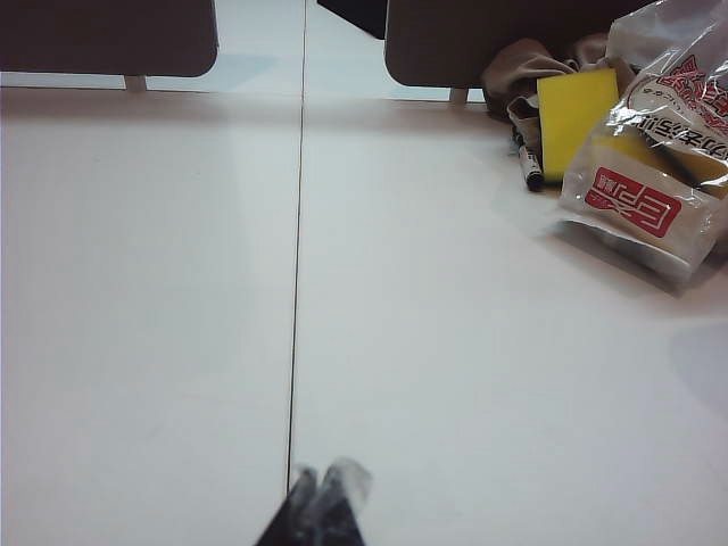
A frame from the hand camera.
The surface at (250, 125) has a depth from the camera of 22.5 inches.
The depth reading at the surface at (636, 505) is 9.1 inches.
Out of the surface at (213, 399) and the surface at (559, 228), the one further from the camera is the surface at (559, 228).
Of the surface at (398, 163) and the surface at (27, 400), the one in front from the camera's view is the surface at (27, 400).
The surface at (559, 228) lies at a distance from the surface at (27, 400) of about 15.1 inches.
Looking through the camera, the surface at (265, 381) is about 10.8 inches away.
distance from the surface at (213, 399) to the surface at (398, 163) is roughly 12.9 inches
